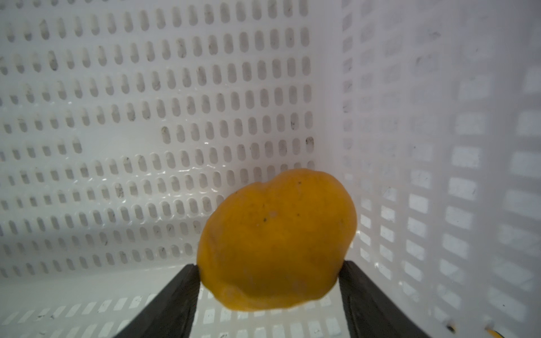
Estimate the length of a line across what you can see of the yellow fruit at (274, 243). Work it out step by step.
Physical size: about 7.8 cm
Edge pixels: (199, 267), (357, 218)
Size in the image = sqrt((357 - 199)^2 + (267 - 218)^2) = 165 px
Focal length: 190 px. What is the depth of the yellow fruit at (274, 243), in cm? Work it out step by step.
Distance = focal length * physical size / size in the image = 190 * 7.8 / 165 = 9.0 cm
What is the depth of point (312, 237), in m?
0.082
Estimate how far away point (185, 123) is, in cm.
12.8
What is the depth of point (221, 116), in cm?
12.9
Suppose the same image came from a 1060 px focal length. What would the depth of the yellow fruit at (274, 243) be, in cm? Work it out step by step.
Distance = focal length * physical size / size in the image = 1060 * 7.8 / 165 = 50.1 cm
